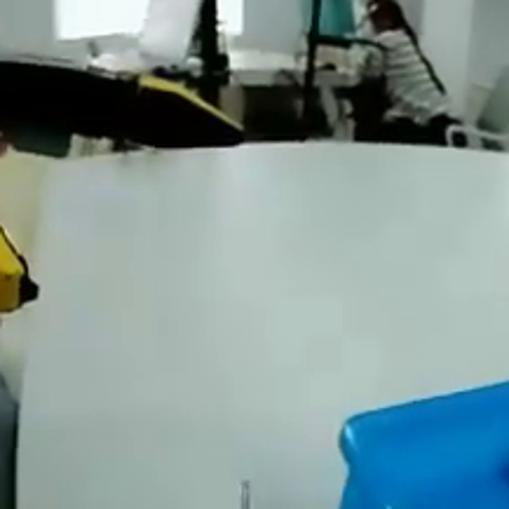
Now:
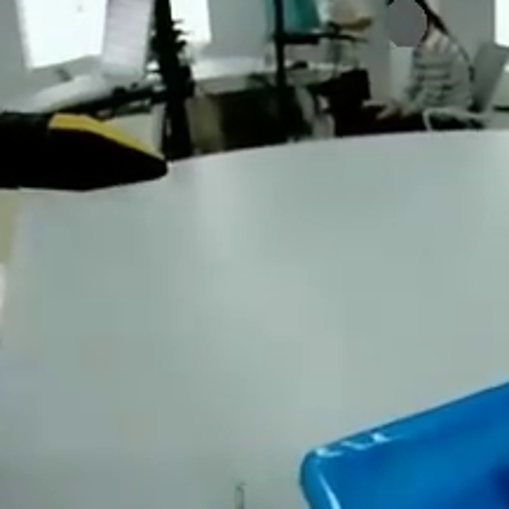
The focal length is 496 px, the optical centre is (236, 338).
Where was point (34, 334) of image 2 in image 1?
[68, 291]
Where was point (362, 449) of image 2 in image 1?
[391, 422]
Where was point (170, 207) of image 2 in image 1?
[202, 189]
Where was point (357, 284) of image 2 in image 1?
[381, 281]
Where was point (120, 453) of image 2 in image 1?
[154, 411]
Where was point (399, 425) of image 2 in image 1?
[425, 404]
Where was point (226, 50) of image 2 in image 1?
[256, 44]
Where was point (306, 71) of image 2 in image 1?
[334, 74]
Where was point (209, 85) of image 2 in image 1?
[241, 76]
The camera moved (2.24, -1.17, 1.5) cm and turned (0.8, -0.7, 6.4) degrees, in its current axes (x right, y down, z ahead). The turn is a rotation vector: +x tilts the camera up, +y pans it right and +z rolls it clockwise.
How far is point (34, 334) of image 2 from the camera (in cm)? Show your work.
Same point in image 1: (68, 291)
Lens distortion: too large to triangulate
Estimated depth ≈ 32.9 cm
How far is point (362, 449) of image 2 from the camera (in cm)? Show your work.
Same point in image 1: (391, 422)
Lens distortion: too large to triangulate
Estimated depth ≈ 16.0 cm
